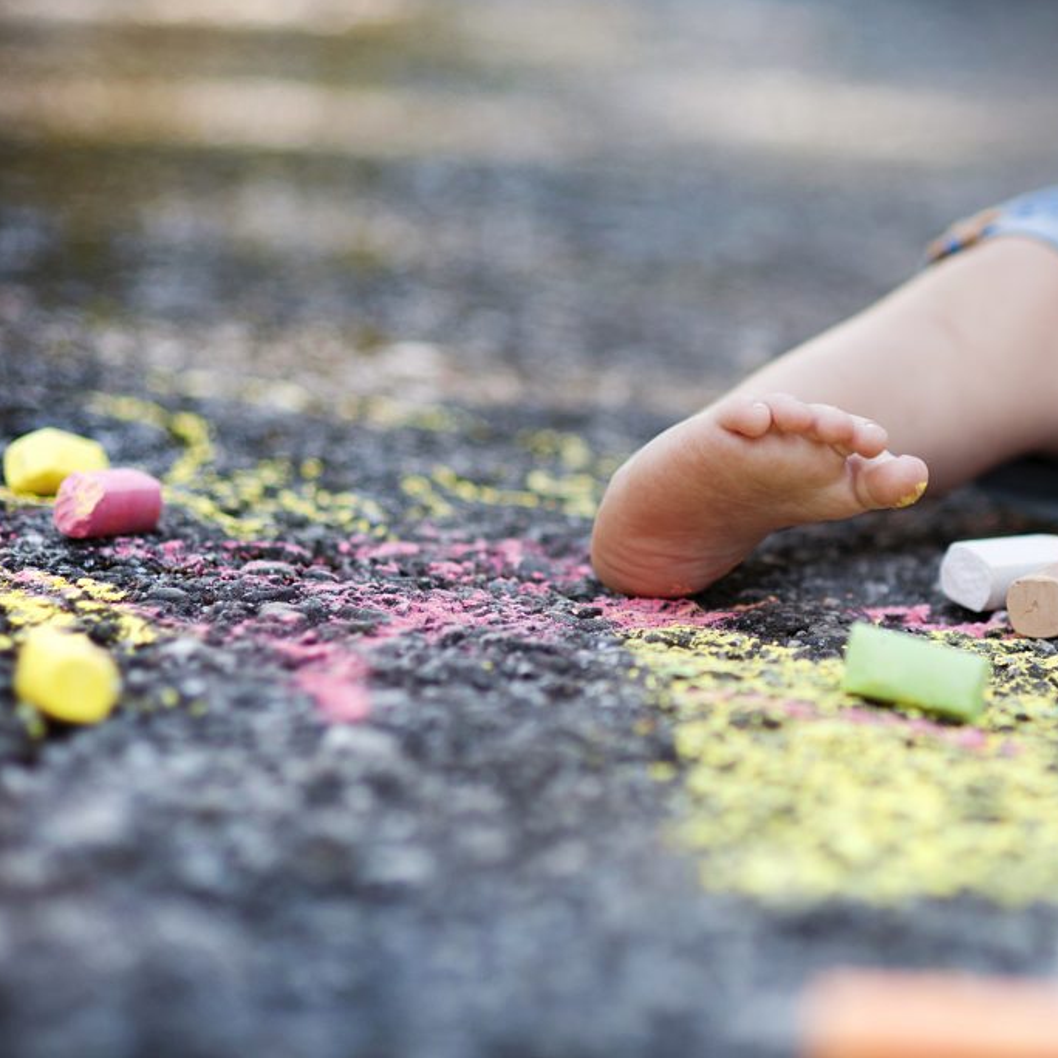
[request] Say the depth of the surface at (651, 976). Round it.
[reply] ~0.66 meters
[request] How far from the green chalk stick near (914, 672) is the broken chalk piece near (1055, 1049)? Round it.
[reply] ~0.19 meters
[request] What's the distance to the broken chalk piece near (1055, 1049) from the camera position? Round it.
[reply] ~0.62 meters
[request] What's the straight distance from the surface at (234, 726) over to the surface at (651, 976)? Round it.
[reply] ~0.17 meters
[request] Check: the green chalk stick near (914, 672) nearer than 2 meters to camera? Reply YES or NO.
[reply] YES
[request] What depth would a depth sensor at the camera report for the surface at (706, 925)? Round it.
[reply] ~0.68 meters
[request] How far into the scene is the surface at (234, 726), counting from the camera? Round it.
[reply] ~0.76 meters
[request] Is the surface at (767, 771) out past 0.3 meters from the camera? Reply YES or NO.
[reply] YES
